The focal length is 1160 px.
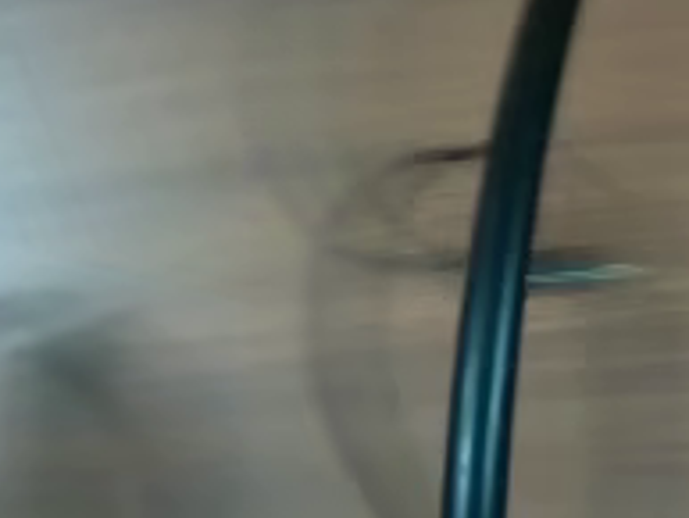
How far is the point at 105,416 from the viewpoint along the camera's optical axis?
358 millimetres

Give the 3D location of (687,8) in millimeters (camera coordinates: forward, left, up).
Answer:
(322, -99, 72)

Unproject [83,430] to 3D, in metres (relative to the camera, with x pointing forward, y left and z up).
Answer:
(0.360, 0.077, -0.051)

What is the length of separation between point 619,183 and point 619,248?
0.018m

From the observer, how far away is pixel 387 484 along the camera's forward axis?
1.124 feet

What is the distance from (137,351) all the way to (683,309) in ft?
0.530

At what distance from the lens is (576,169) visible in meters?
0.329

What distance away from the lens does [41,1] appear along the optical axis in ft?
1.178

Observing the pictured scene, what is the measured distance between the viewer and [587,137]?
32.8 cm

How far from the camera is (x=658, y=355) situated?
326 mm

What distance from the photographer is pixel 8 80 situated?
1.187 feet

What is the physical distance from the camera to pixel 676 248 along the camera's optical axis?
1.065 ft

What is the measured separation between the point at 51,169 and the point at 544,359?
0.158 metres

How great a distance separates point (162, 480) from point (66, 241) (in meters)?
0.077

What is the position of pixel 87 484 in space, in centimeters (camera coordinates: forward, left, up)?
(36.0, 7.6, -6.7)

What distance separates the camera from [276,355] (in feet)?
1.141
